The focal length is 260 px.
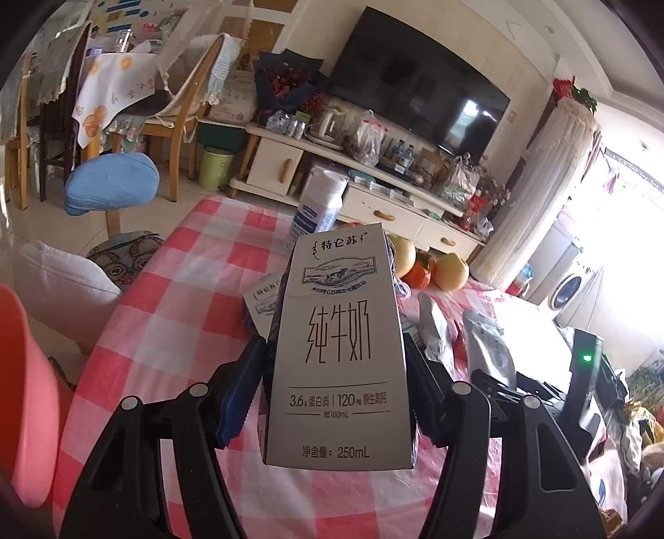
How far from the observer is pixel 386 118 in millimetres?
1396

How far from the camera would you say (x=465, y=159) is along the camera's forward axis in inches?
59.34

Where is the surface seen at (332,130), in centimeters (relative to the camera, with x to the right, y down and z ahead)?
(-0.9, -82.1, 129.6)

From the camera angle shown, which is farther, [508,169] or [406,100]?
[508,169]

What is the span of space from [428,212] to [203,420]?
1732 mm

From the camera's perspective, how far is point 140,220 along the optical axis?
940 millimetres

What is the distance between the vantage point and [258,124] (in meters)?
1.192

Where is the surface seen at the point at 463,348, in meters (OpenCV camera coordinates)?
(0.205, 0.117, 0.356)

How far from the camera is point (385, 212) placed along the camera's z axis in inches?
59.96

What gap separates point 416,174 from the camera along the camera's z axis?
1.541 meters

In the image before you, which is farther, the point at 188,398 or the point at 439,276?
the point at 439,276

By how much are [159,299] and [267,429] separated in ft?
0.730

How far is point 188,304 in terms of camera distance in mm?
245

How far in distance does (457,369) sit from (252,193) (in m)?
1.454

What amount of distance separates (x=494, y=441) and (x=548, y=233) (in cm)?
250.6

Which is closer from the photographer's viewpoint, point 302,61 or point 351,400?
point 351,400

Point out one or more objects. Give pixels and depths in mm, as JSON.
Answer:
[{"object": "milk carton", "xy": [338, 353], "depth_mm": 99}]

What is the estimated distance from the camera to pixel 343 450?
7.2 centimetres
